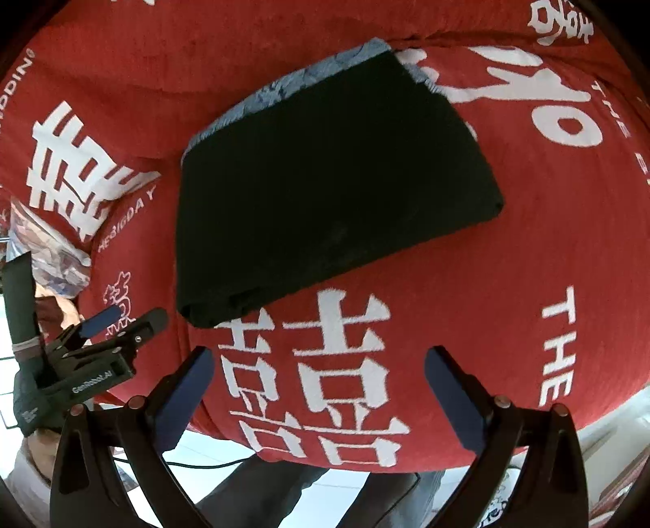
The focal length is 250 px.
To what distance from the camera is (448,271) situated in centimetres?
17.8

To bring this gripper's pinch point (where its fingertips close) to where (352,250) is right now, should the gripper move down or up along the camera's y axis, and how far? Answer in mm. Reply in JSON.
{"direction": "up", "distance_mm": 52}

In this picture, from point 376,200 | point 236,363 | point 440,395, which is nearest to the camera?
point 440,395

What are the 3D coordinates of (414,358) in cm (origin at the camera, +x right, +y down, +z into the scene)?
(7.8, 6.7, 18.7)

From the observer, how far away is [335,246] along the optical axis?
153 millimetres

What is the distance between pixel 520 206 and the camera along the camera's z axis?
153 millimetres

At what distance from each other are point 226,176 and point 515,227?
24.9 centimetres

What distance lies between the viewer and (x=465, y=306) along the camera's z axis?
0.172 metres

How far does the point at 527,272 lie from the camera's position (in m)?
0.150

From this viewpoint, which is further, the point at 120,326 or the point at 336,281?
the point at 120,326

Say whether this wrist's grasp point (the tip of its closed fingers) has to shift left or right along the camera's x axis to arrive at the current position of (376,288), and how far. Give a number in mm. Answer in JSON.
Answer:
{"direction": "right", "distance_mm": 45}

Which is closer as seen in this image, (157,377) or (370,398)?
(370,398)

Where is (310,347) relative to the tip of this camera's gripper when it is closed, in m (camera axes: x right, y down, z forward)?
(-0.009, 0.028, 0.092)

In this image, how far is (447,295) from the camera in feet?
0.583

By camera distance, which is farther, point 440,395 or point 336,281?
point 336,281

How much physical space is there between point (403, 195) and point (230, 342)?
0.226 m

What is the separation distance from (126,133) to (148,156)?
0.061 metres

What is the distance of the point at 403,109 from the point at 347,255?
0.377 ft

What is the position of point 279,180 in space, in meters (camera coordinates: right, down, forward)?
(-0.029, -0.070, 0.174)

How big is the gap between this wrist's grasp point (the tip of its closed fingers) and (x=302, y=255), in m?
0.061

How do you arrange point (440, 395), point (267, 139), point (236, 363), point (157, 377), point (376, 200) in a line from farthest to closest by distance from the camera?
1. point (157, 377)
2. point (236, 363)
3. point (267, 139)
4. point (376, 200)
5. point (440, 395)

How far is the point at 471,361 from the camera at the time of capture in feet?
0.554

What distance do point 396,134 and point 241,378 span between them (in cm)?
27.6

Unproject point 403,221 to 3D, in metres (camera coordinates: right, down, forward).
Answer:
(0.050, -0.033, 0.141)

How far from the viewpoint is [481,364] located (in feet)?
0.541

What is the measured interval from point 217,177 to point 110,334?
47.1 cm

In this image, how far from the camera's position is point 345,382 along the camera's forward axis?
0.683 ft
